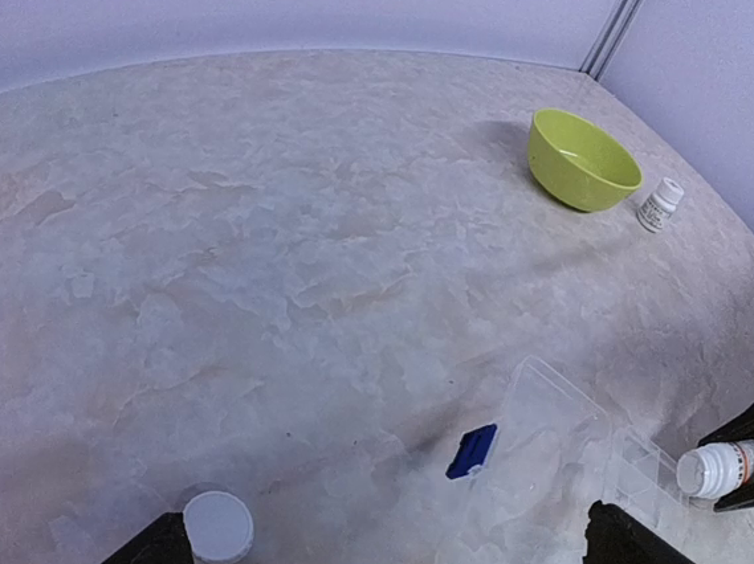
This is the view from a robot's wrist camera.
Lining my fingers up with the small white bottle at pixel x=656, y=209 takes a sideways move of 0.263 meters right.
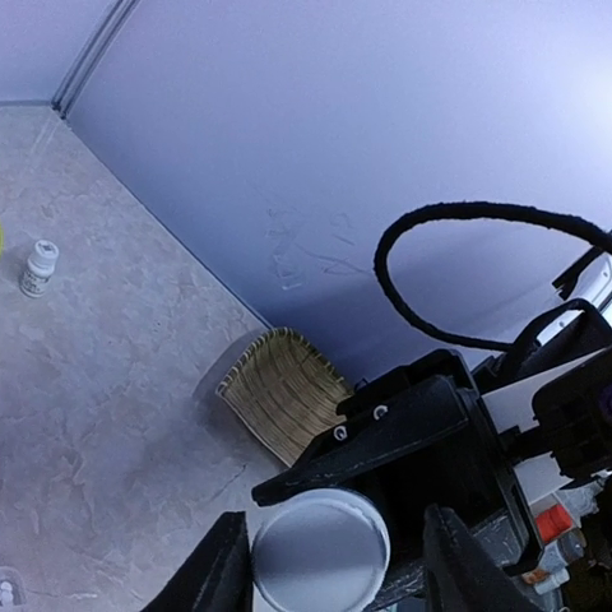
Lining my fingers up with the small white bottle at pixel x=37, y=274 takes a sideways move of 0.272 meters left.
